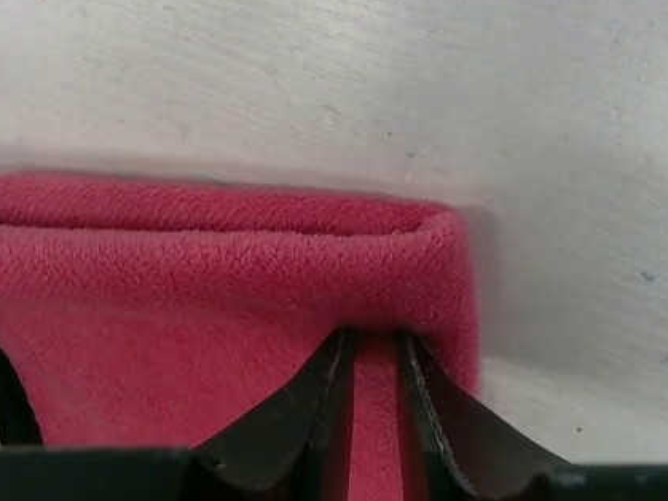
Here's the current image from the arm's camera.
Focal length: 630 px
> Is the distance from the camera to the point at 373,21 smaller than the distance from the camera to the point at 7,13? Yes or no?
Yes.
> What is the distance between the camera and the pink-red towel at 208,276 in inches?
5.4
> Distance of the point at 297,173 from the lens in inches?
5.5
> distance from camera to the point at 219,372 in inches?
6.7
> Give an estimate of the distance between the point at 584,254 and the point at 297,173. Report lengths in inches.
2.5
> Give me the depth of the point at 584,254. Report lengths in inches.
4.9
